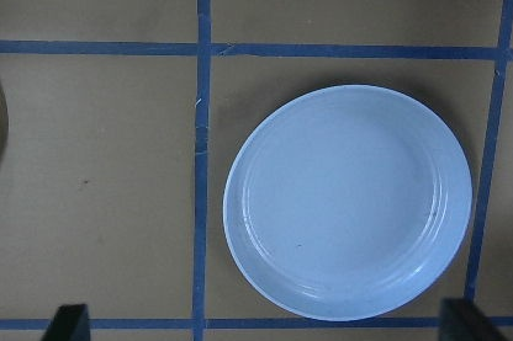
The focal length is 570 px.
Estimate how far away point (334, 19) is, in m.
0.447
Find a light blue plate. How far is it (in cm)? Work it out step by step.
Pixel: (348, 202)
Edges: (222, 203), (471, 203)
Size in the image = 471 - 222 = 249 px
Physical size ≈ 20.0 cm
Depth = focal length * physical size / size in the image = 570 * 20.0 / 249 = 45.8 cm
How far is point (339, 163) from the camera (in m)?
0.470
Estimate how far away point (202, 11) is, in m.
0.441
